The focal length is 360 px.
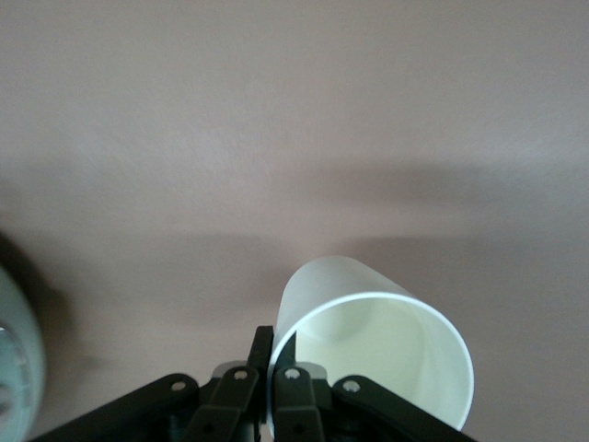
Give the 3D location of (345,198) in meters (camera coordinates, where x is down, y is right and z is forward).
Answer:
(-0.020, 0.037, 0.273)

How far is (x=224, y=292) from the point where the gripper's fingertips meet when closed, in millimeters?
135

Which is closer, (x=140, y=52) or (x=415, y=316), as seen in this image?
(x=415, y=316)

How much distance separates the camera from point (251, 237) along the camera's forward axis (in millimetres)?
282

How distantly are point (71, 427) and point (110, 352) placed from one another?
0.24 metres

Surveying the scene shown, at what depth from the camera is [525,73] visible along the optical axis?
0.831ft

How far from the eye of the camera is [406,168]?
10.54 inches

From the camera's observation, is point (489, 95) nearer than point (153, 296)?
Yes

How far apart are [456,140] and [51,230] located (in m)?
0.33

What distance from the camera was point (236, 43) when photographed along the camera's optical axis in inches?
10.22

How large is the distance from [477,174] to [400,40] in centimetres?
11.3

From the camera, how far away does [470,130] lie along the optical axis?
0.857ft

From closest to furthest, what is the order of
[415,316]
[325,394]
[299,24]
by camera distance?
[325,394] < [415,316] < [299,24]

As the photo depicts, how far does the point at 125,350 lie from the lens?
302 millimetres

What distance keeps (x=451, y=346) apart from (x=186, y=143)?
0.23 metres

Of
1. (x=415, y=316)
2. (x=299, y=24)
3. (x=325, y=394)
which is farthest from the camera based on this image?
(x=299, y=24)

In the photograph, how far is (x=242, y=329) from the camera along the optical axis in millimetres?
294

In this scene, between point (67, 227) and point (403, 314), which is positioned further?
point (67, 227)

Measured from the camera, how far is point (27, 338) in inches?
10.48

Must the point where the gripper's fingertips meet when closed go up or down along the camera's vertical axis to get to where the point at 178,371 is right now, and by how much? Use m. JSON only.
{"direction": "down", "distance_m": 0.063}

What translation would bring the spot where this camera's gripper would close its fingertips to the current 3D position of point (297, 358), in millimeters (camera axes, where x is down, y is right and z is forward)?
(18, 11, 49)

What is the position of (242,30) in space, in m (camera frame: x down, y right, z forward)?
(-0.141, -0.040, 0.258)

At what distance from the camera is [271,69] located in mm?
261

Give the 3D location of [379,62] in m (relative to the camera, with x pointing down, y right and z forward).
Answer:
(-0.118, 0.060, 0.257)

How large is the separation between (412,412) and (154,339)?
10.11 inches

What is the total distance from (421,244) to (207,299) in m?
0.18

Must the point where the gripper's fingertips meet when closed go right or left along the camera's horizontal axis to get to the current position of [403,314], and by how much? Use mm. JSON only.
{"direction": "right", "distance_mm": 69}
